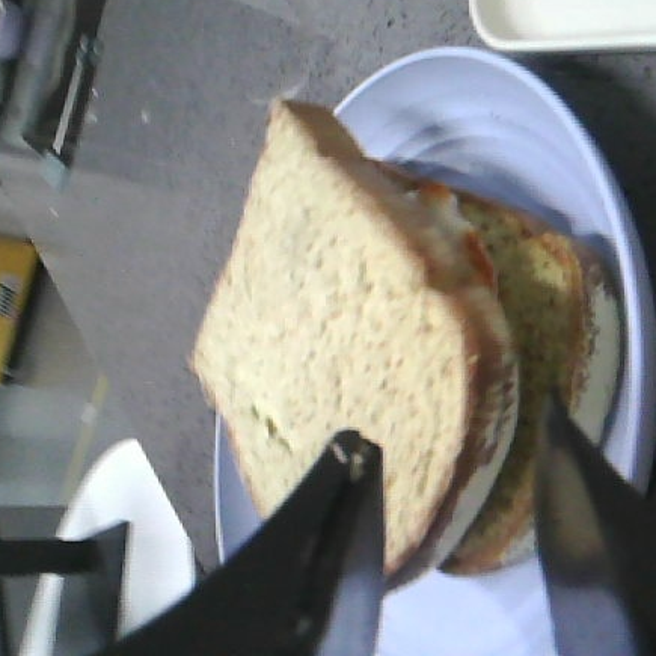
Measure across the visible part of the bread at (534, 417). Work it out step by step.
Actual size ≈ 9.0 cm
Edge pixels: (530, 553), (540, 221)
Size in the image = √((540 - 530)² + (553 - 221)²) = 332 px
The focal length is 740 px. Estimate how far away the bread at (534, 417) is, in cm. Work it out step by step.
Distance = focal length · actual size / size in the image = 740 · 9.0 / 332 = 20.1 cm
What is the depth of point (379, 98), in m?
0.283
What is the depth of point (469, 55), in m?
0.230
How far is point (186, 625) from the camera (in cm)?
6.6
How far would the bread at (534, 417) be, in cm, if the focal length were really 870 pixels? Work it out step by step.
Distance = focal length · actual size / size in the image = 870 · 9.0 / 332 = 23.6 cm
